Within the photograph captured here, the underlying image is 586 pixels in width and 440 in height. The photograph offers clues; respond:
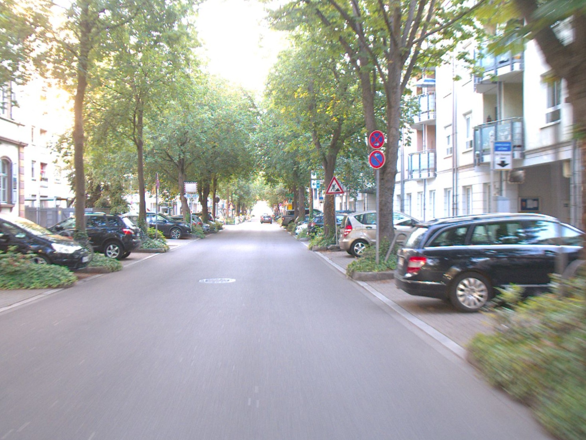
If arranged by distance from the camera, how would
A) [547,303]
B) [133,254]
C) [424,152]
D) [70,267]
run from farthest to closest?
[424,152] → [133,254] → [70,267] → [547,303]

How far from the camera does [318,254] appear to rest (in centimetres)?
2315

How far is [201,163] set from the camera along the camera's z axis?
2077 inches

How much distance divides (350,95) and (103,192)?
34.9 metres

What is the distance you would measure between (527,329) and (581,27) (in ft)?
9.64

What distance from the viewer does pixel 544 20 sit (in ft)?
18.5

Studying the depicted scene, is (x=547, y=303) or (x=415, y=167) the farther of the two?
(x=415, y=167)

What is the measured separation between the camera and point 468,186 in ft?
95.2

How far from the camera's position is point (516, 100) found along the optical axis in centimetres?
2349

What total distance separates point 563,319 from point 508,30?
243 cm

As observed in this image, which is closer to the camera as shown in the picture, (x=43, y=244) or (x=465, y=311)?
(x=465, y=311)

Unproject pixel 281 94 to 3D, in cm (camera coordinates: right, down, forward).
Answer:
(-46, -454, 2451)

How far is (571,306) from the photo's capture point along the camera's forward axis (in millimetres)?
5961

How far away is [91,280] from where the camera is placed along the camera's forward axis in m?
14.8

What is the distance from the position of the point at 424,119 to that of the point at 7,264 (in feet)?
83.4

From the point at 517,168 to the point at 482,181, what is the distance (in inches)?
143

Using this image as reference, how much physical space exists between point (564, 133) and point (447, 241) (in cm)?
1094

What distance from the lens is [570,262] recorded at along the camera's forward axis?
20.7 feet

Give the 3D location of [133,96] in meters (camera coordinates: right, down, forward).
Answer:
(-6.20, -4.57, 24.87)

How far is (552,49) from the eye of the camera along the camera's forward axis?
5578 mm

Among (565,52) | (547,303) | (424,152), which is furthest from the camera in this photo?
(424,152)

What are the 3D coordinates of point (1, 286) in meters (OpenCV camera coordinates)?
(-6.05, 1.31, 13.33)

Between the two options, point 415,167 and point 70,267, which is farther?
point 415,167
